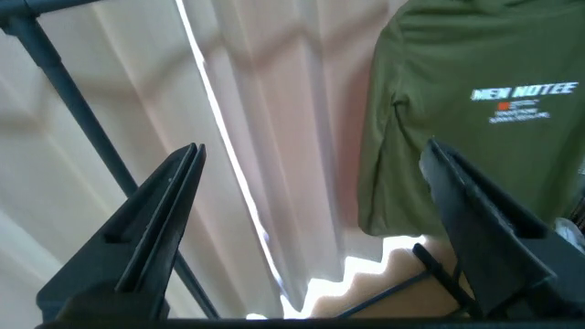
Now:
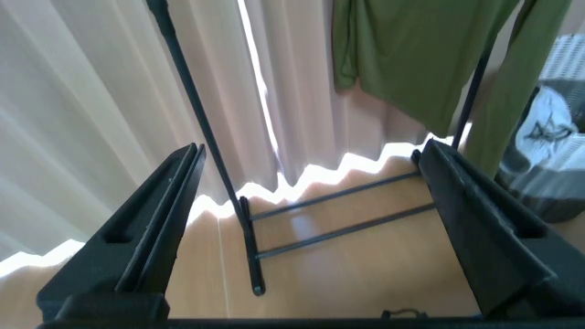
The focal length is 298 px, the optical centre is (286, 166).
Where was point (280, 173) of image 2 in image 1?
[283, 298]
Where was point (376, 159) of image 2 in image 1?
[379, 260]
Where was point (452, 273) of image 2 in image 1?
out of view
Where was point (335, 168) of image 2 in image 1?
[341, 279]
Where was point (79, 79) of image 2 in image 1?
[49, 267]
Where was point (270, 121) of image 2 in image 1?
[269, 256]
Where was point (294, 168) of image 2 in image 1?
[297, 287]
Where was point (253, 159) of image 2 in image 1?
[253, 290]
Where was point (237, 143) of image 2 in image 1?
[234, 278]
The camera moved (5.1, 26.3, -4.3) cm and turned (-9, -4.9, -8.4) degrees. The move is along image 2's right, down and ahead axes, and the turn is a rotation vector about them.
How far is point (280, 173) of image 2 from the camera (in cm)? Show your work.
Match in image 1: (283, 298)
Lens distortion: small
With the camera's turn undone = (283, 298) rotated by (9, 4.9, 8.4) degrees = (293, 245)
Shift in y = 245 − 173 = 72 px
Pixels from centre = 245 − 166 = 79 px
Depth = (focal length × move down − pixels from centre × move ahead) ÷ shift = (298 × 26.3 − 79 × (-4.3)) ÷ 72 = (7837.4 − (-339.7)) ÷ 72 = 8177.1 ÷ 72 = 113.6 cm
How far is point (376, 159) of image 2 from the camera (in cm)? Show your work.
Match in image 1: (379, 260)
Lens distortion: small
With the camera's turn undone = (379, 260) rotated by (9, 4.9, 8.4) degrees = (392, 227)
Shift in y = 227 − 159 = 68 px
Pixels from centre = 227 − 166 = 61 px
Depth = (focal length × move down − pixels from centre × move ahead) ÷ shift = (298 × 26.3 − 61 × (-4.3)) ÷ 68 = (7837.4 − (-262.3)) ÷ 68 = 8099.7 ÷ 68 = 119.1 cm
